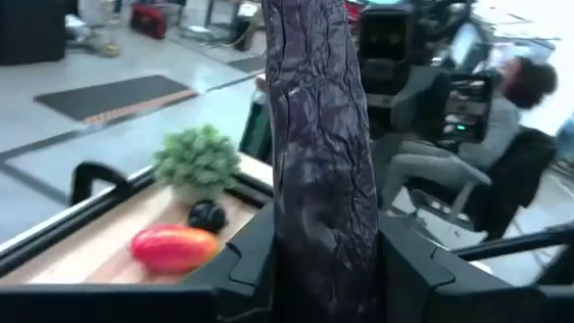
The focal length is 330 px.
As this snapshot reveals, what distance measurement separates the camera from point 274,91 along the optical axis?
0.303 feet

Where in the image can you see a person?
(498, 109)

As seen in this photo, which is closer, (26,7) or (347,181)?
(347,181)

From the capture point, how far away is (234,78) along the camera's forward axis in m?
4.527

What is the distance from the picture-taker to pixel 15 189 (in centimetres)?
165.7

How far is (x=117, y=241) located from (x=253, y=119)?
1.715 metres

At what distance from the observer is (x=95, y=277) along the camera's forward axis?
1.399 ft

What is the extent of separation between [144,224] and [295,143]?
51.4 centimetres

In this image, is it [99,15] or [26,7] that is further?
[99,15]

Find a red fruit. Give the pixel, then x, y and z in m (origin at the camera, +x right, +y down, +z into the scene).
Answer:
(172,247), at (-0.154, 0.116, 0.445)

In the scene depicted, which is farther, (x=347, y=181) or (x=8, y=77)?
(x=8, y=77)

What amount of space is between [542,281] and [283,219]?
0.682m

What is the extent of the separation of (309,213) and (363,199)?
0.046 feet

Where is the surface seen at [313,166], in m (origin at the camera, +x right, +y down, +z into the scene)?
(0.007, 0.001, 0.085)

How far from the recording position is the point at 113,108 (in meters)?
2.716

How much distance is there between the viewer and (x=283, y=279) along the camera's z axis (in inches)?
3.21

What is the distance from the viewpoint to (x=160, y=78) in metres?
3.651

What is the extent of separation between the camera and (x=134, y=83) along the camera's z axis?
10.840ft

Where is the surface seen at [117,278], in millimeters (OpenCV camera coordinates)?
(-221, 153, 435)
